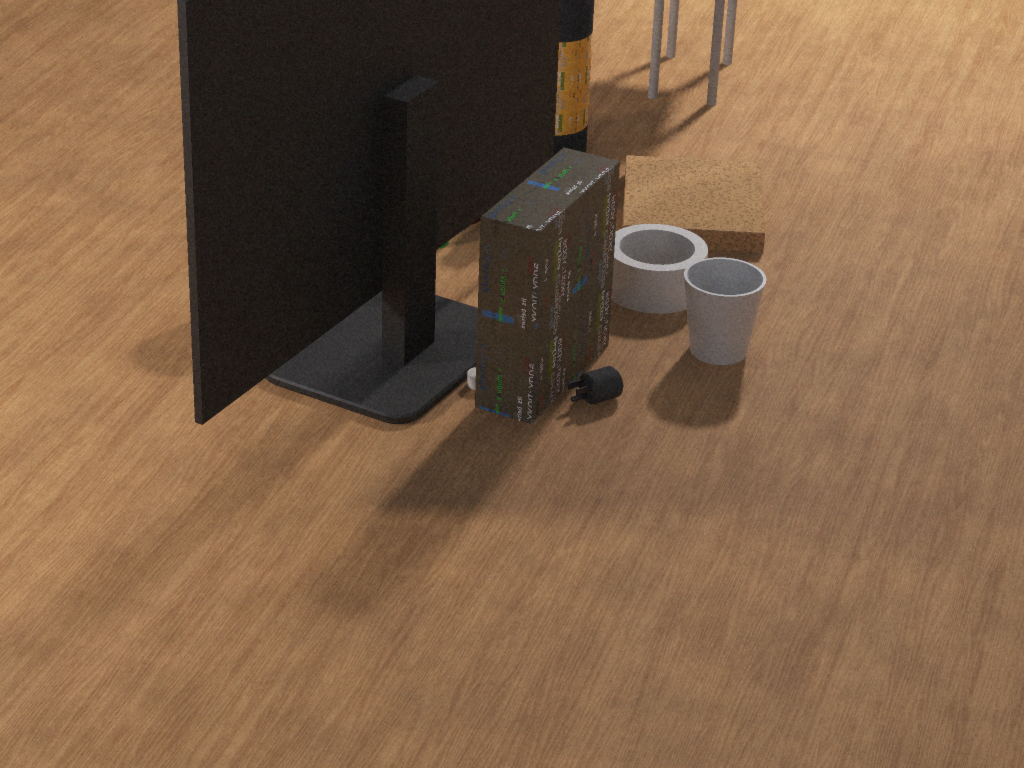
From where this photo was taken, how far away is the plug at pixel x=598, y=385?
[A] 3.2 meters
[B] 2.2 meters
[B] 2.2 meters

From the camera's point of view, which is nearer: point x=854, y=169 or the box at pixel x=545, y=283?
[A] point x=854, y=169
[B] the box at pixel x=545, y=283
[B] the box at pixel x=545, y=283

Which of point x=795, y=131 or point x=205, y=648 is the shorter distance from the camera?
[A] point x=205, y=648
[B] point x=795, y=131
[A] point x=205, y=648

